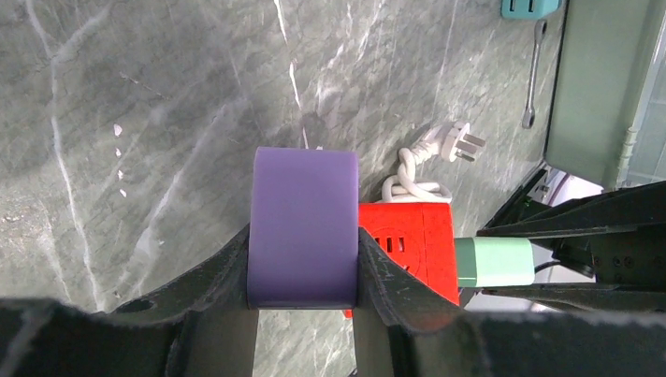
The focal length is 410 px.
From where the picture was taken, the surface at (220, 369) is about 8.2 centimetres away.
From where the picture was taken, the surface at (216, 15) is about 19.1 centimetres away.
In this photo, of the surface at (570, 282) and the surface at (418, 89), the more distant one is the surface at (418, 89).
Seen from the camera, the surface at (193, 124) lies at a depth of 20.0 centimetres.
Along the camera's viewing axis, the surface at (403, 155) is 33.9 centimetres out.
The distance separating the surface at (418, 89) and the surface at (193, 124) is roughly 20.1 centimetres.
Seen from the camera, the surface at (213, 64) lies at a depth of 19.7 centimetres.
